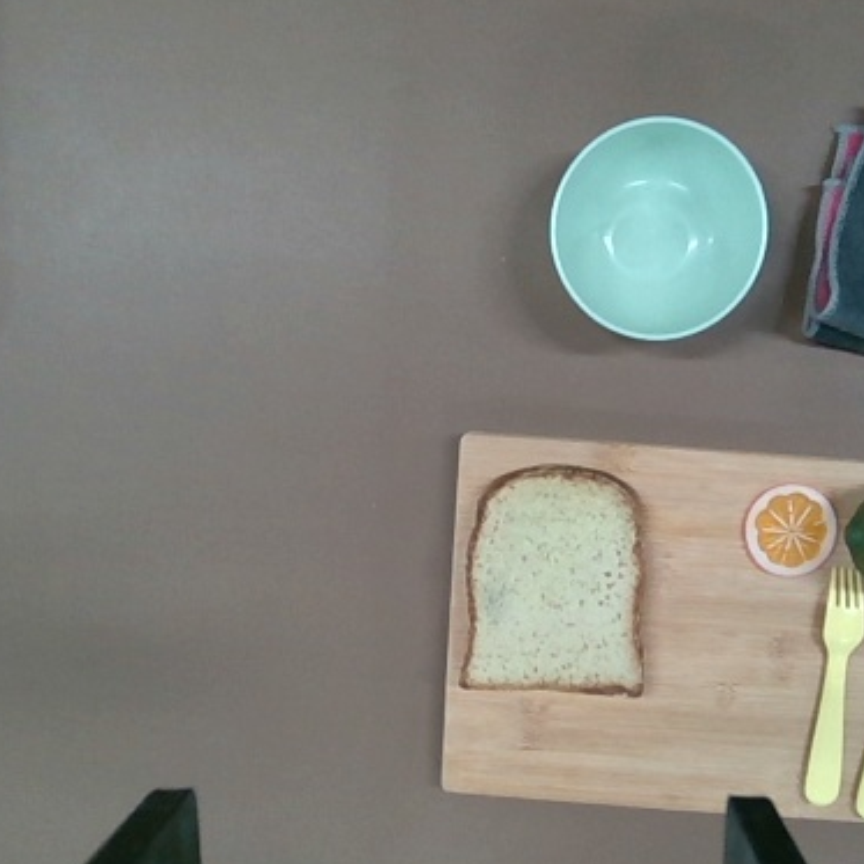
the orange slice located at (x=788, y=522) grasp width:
6 centimeters
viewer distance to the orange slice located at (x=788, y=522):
55 centimeters
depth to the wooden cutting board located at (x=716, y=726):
58 centimeters
